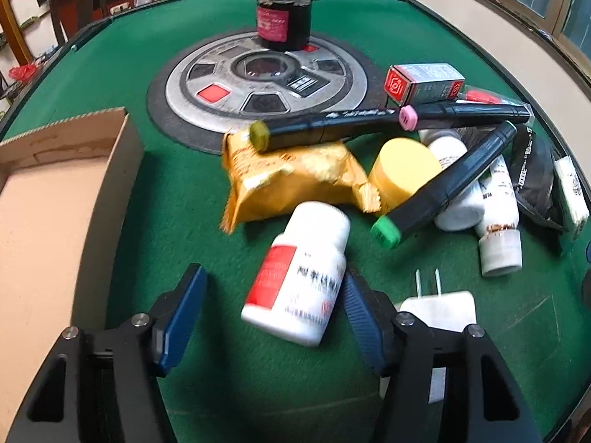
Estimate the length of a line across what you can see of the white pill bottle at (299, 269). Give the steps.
True size ≈ 3.3 cm
Endpoints: (266, 254), (340, 287)
Apparent size = √((340 - 266)² + (287 - 254)²) = 81 px
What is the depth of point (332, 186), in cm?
12.3
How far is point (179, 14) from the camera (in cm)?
34.8
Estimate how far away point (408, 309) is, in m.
0.091
